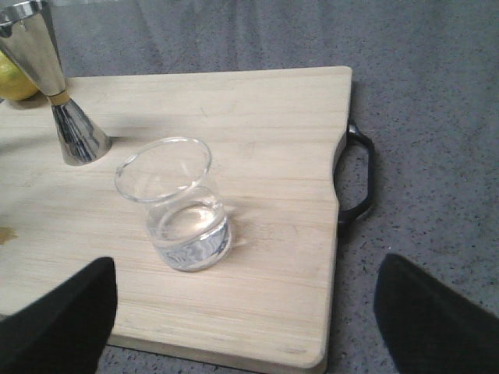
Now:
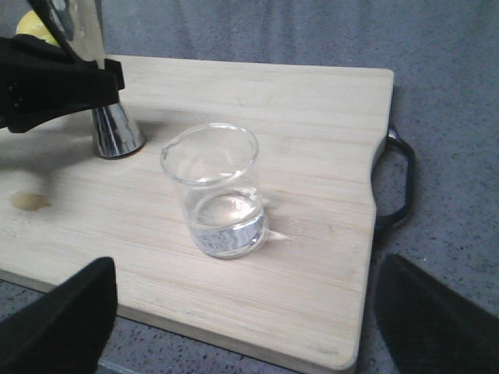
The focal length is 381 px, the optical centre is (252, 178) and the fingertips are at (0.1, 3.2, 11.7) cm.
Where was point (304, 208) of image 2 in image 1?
[269, 211]
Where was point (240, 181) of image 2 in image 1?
[199, 191]
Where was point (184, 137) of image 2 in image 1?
[139, 155]
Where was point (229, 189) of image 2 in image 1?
[192, 201]
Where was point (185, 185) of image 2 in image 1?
[142, 203]
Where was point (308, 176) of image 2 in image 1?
[271, 179]
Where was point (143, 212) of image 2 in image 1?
[111, 233]
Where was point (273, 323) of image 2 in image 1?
[242, 330]
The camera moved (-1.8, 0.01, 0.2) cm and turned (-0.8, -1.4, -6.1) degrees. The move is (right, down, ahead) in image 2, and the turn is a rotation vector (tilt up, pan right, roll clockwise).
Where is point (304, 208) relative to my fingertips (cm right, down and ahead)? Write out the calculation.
Same point in image 1: (269, 211)
Lens distortion: small
With the camera's turn undone = (269, 211) rotated by (0.8, 1.4, 6.1) degrees = (275, 208)
Disparity in x = 275 - 304 = -29 px
Pixels from centre = 275 - 252 = 23 px
Depth = (focal length * move right - pixels from centre * move ahead) / disparity = (381 * (-1.8) - 23 * 0.2) / (-29) = (-685.8 - 4.6) / (-29) = -690.4 / (-29) = 23.8 cm
Right of the camera = (x - centre x) * depth / focal length = (304 - 252) * 23.8 / 381 = 3.2 cm
Down from the camera = (y - centre y) * depth / focal length = (208 - 178) * 23.8 / 381 = 1.9 cm
From the fingertips = (right, down, depth) - fingertips = (3.2, 1.9, 23.8) - (0.1, 3.2, 11.7) = (3.1, -1.3, 12.1) cm
Would the fingertips close on that exact spot? no
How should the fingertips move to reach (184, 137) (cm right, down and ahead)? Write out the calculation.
Same point in image 1: (139, 155)
Lens distortion: small
With the camera's turn undone = (139, 155) rotated by (0.8, 1.4, 6.1) degrees = (152, 139)
Disparity in x = 152 - 184 = -32 px
Pixels from centre = 152 - 252 = -100 px
Depth = (focal length * move right - pixels from centre * move ahead) / disparity = (381 * (-1.8) - (-100) * 0.2) / (-32) = (-685.8 - (-20)) / (-32) = -665.8 / (-32) = 20.8 cm
Right of the camera = (x - centre x) * depth / focal length = (184 - 252) * 20.8 / 381 = -3.7 cm
Down from the camera = (y - centre y) * depth / focal length = (137 - 178) * 20.8 / 381 = -2.2 cm
From the fingertips = (right, down, depth) - fingertips = (-3.7, -2.2, 20.8) - (0.1, 3.2, 11.7) = (-3.8, -5.4, 9.1) cm
Would the fingertips close on that exact spot? no
